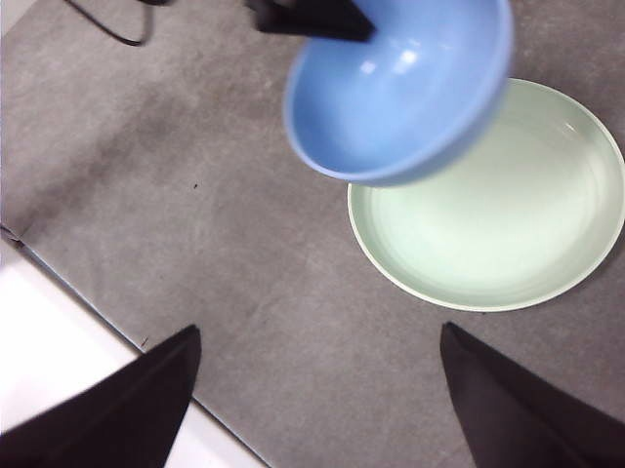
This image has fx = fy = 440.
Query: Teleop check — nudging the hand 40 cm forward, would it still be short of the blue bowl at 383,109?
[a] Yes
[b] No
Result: [b] No
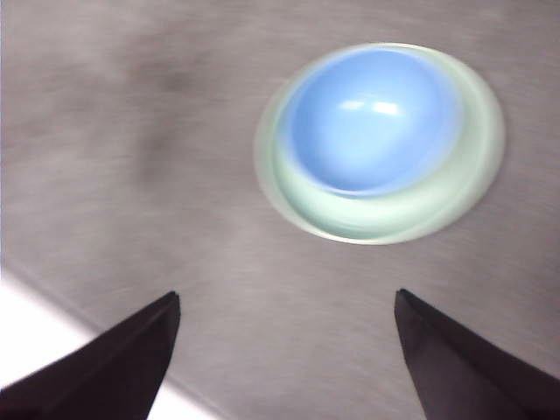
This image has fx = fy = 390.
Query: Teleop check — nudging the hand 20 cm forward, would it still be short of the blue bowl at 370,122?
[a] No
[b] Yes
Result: [b] Yes
